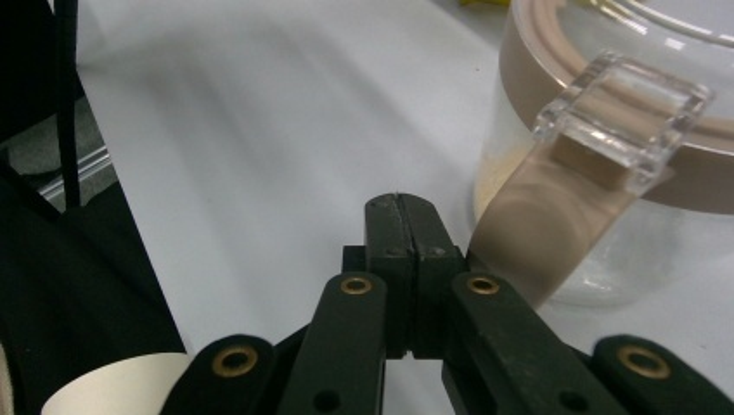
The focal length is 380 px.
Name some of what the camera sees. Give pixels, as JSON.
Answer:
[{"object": "jar", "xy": [624, 173]}]

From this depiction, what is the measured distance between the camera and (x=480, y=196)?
0.154 metres

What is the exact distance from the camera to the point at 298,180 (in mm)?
182

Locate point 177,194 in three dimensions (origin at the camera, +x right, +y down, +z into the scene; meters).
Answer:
(-0.096, -0.007, 0.192)

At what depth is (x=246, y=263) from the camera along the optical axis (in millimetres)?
166

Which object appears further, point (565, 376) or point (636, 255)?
point (636, 255)

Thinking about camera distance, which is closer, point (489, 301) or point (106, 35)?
point (489, 301)

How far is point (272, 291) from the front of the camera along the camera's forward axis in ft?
0.516

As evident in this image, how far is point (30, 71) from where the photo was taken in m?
0.936

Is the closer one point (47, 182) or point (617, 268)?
point (617, 268)

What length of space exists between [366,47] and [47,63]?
44.05 inches

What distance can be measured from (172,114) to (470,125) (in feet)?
0.559

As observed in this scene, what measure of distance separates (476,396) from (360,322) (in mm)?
24

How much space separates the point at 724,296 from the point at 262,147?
0.198 m

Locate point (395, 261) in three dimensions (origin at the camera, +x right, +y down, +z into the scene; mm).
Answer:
(6, 11, 78)

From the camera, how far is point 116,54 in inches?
10.16

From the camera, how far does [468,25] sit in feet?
0.697

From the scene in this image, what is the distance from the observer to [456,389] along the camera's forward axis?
0.225 ft
